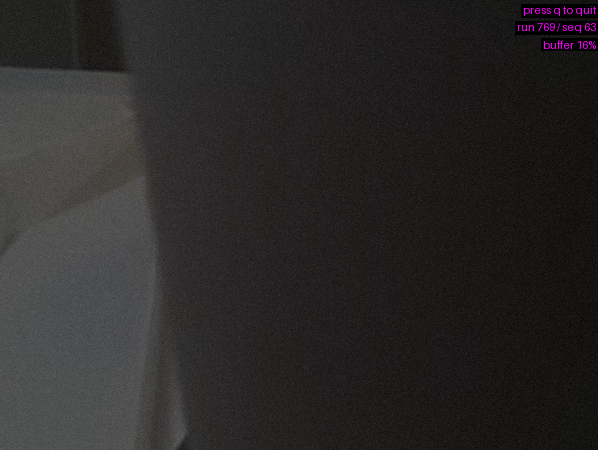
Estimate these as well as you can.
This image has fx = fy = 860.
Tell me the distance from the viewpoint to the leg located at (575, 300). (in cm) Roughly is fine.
5 centimeters.
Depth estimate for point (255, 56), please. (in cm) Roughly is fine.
5 centimeters.
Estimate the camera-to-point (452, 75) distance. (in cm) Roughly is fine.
5 centimeters.
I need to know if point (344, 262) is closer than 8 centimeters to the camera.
Yep.
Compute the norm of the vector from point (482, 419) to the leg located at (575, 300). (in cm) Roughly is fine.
1 centimeter.
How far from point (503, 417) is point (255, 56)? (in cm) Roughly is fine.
3 centimeters.
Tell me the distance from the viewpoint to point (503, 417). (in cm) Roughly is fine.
5 centimeters.
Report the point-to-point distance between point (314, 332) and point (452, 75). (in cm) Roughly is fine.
2 centimeters.
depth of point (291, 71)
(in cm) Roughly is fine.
5 centimeters.
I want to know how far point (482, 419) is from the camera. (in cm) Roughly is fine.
5 centimeters.
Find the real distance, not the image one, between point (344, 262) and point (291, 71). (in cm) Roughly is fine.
1 centimeter.
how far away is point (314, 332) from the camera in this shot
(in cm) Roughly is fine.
6 centimeters.
